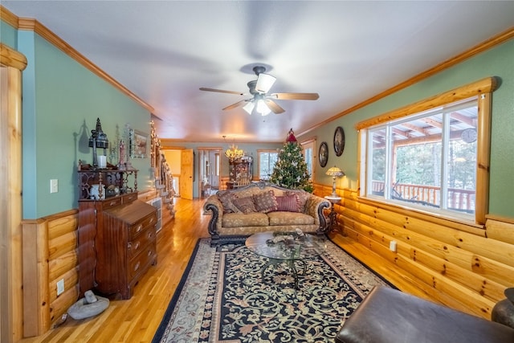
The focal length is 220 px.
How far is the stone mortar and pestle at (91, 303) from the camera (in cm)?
207.0
